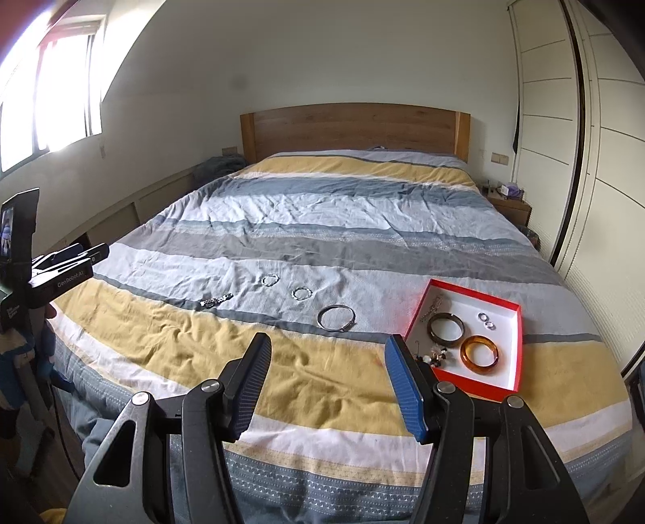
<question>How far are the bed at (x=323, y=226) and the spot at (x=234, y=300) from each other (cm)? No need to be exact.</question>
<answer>About 42 centimeters.</answer>
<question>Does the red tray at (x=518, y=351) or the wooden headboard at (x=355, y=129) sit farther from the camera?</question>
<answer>That would be the wooden headboard.</answer>
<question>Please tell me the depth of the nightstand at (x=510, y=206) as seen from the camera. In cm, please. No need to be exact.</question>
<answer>The depth is 142 centimeters.</answer>
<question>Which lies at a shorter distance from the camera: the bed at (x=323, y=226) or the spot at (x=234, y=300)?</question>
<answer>Pretty sure it's the spot at (x=234, y=300).</answer>
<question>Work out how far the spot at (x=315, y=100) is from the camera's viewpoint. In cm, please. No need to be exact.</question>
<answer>163 centimeters.</answer>
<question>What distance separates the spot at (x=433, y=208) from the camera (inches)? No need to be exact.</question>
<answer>Maybe 37 inches.</answer>
